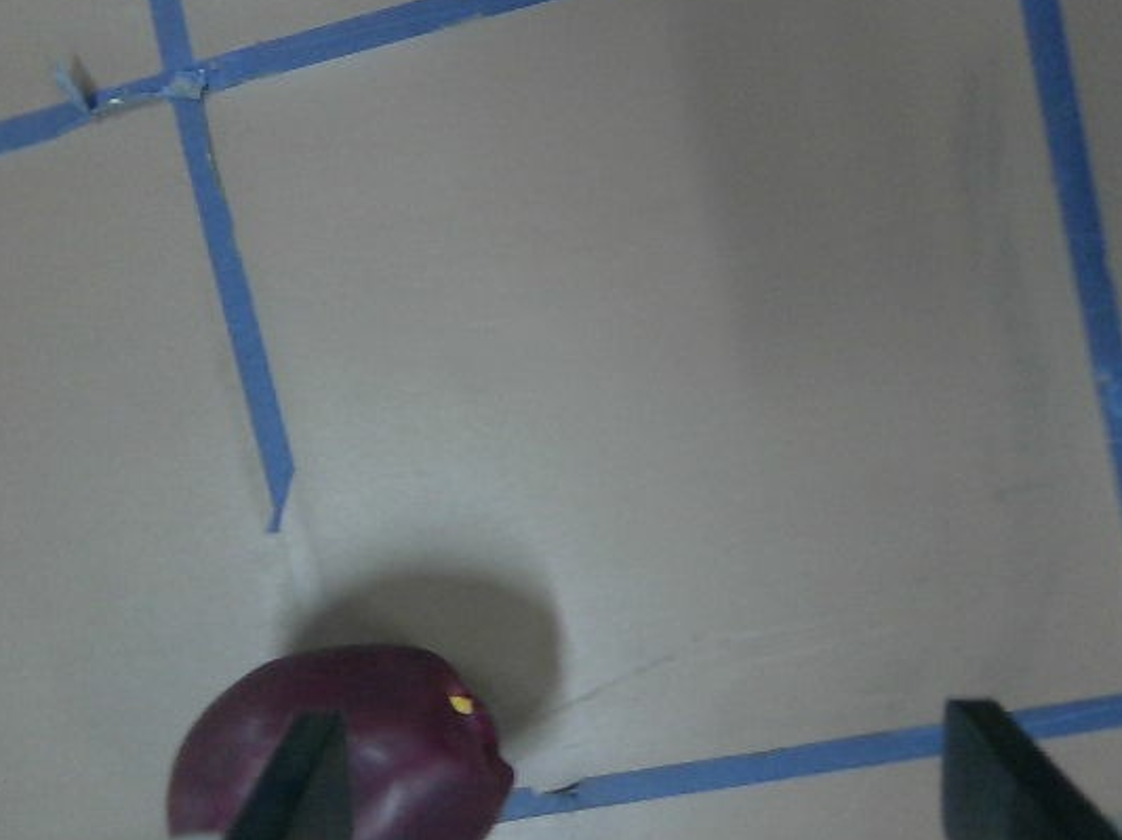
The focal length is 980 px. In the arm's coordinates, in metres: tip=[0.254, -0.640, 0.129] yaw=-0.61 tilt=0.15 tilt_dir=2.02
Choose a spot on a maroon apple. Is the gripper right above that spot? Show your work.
Maroon apple: pixel (407, 761)
Spot straight below the gripper: (666, 551)
Offset right in the image ≈ -0.068 m
Offset up in the image ≈ -0.048 m
Image right, in the arm's axes = (cos(yaw), sin(yaw)) = (cos(-0.61), sin(-0.61)) = (0.820, -0.573)
Image up, in the arm's axes = (-sin(yaw), cos(yaw)) = (0.573, 0.820)
Move = offset right · image right + offset up · image up = -0.068 · (0.820, -0.573) + (-0.048) · (0.573, 0.820) = (-0.083, 0.000) m
New position = tip + move = (0.254, -0.640) + (-0.083, 0.000) = (0.171, -0.640) m
Distance to move = √((-0.083)² + 0.000²) = 0.083 m
Lined up (within 0.02 m)? 0.083 ≥ 0.02, so no
